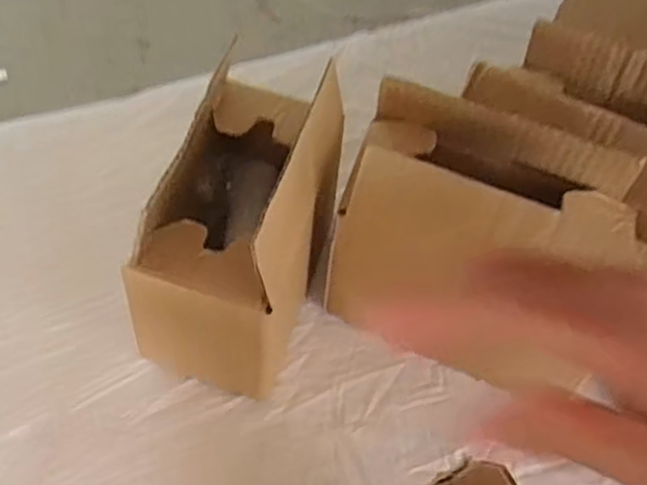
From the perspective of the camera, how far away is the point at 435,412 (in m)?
0.468

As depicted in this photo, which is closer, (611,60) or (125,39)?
(611,60)

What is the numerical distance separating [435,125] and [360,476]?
235 mm

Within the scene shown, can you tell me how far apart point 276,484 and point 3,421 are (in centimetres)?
18.8

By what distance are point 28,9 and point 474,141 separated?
2.004m

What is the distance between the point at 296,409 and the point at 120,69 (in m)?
1.634

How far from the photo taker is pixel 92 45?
6.386ft

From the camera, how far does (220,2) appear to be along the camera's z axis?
2.208m

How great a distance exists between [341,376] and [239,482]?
4.05 inches

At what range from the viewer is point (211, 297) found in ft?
1.295

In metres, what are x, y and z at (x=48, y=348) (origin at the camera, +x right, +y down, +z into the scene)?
(-0.201, 0.078, 0.489)

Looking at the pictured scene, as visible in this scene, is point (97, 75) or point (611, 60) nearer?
point (611, 60)

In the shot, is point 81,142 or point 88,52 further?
point 88,52

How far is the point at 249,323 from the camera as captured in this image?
1.307ft

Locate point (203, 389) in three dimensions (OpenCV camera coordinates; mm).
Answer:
(-84, 103, 474)

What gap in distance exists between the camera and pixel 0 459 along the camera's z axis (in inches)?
16.99

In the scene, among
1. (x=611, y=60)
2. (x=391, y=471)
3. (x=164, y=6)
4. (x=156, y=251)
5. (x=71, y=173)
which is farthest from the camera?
(x=164, y=6)

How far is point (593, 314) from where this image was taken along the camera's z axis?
0.609 feet

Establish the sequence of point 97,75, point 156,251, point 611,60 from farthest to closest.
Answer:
1. point 97,75
2. point 611,60
3. point 156,251

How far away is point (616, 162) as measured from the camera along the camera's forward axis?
0.419 m

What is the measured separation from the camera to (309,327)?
505mm

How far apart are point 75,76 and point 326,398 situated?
1.623 meters

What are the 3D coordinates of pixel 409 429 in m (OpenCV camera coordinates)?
(0.058, 0.127, 0.465)
